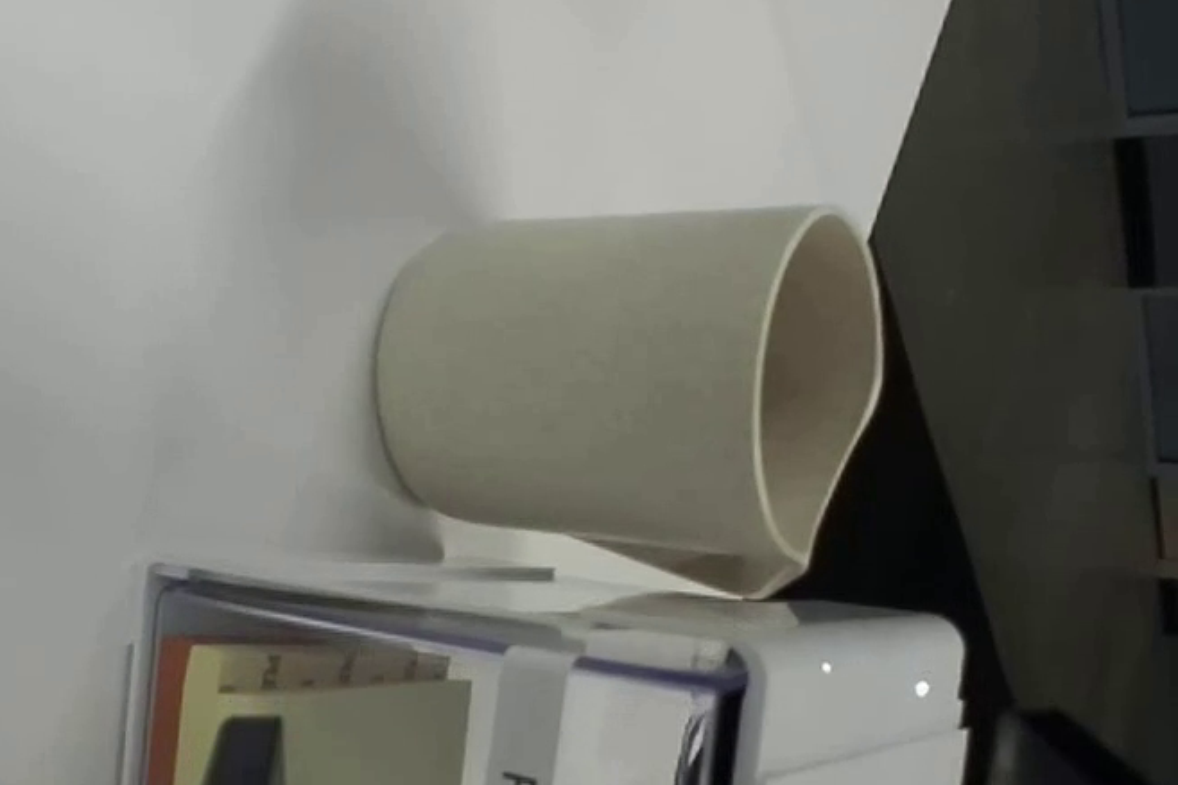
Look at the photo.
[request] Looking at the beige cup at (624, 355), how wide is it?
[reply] About 77 mm
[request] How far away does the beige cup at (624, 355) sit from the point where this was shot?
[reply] About 282 mm
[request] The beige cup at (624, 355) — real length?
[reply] About 123 mm
